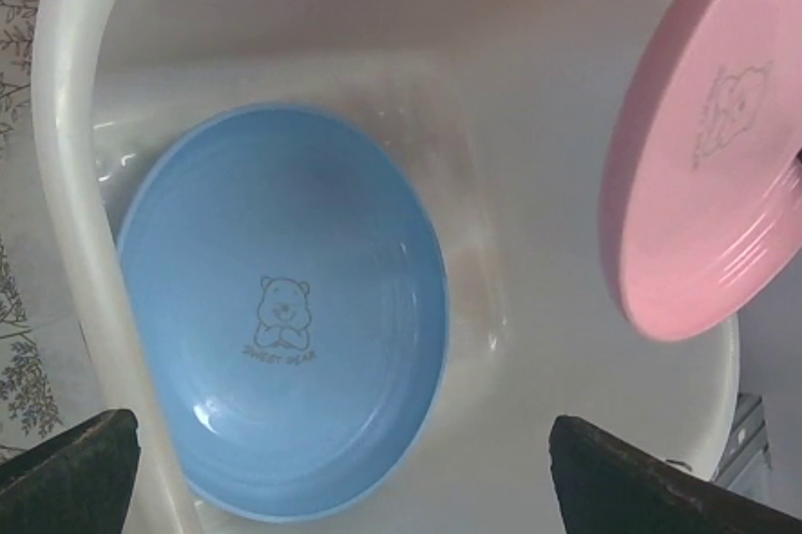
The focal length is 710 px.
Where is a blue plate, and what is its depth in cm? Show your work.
Location: (283, 268)
Edge pixels: (240, 111), (349, 506)
Size in pixels = √((349 - 240)² + (506 - 111)²) = 410 px
Real size ≈ 20.0 cm
Distance from the camera = focal length × real size / size in pixels = 710 × 20.0 / 410 = 34.6 cm
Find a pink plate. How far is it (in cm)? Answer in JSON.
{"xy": [793, 38], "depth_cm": 28.4}
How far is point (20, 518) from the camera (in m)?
0.097
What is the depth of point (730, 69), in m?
0.265
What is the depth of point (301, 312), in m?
0.365
